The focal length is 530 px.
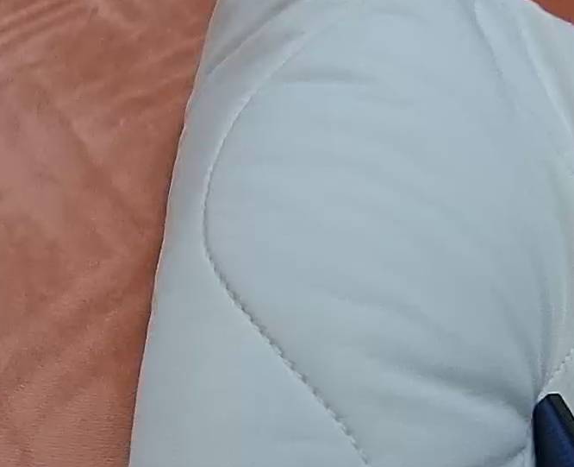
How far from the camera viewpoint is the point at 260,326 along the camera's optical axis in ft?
0.25

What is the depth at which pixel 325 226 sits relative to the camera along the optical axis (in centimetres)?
8.3

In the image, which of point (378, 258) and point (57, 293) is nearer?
point (378, 258)

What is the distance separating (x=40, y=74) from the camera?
24.1 cm

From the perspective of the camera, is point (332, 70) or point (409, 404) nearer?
point (409, 404)

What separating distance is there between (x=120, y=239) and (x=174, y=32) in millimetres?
130

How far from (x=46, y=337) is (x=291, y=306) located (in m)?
0.14

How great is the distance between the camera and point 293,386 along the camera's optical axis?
0.237 feet

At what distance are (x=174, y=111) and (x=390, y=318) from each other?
7.59 inches

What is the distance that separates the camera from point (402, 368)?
76mm

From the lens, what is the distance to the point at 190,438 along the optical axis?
70 mm

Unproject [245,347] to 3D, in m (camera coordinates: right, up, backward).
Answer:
(-0.006, -0.016, -0.075)

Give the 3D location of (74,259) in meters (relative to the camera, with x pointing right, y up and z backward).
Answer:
(-0.084, -0.009, -0.196)

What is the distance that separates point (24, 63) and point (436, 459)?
26.5 centimetres

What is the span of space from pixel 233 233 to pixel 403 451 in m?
0.04

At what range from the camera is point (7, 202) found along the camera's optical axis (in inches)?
7.97

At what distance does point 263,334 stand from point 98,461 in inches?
4.74

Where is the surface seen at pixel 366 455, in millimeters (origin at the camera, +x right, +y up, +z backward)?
(10, -31, -69)

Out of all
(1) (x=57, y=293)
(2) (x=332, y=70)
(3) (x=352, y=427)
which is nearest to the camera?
(3) (x=352, y=427)

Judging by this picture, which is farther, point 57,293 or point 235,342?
point 57,293

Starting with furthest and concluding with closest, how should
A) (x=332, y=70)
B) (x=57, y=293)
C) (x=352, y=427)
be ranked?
(x=57, y=293)
(x=332, y=70)
(x=352, y=427)

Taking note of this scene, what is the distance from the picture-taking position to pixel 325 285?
0.08m

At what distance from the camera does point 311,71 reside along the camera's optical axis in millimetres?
101
